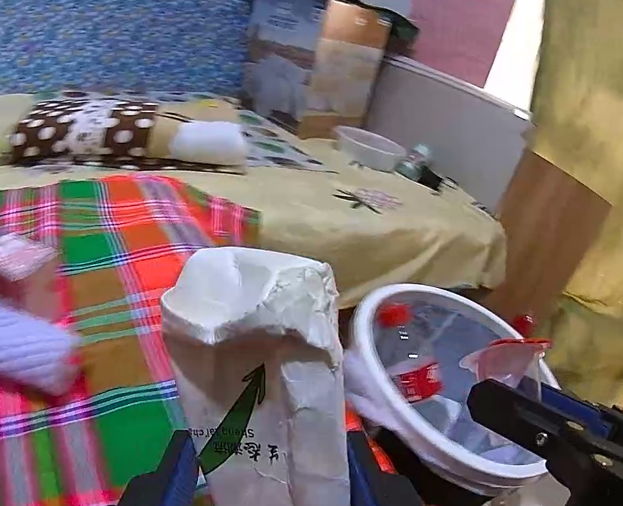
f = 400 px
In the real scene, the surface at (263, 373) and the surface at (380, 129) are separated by one hundred forty-four centimetres, point to point.
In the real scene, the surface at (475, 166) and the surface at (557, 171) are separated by twenty-seven centimetres, point to point.
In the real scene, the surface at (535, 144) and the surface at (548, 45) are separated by thirty-three centimetres, point to point.
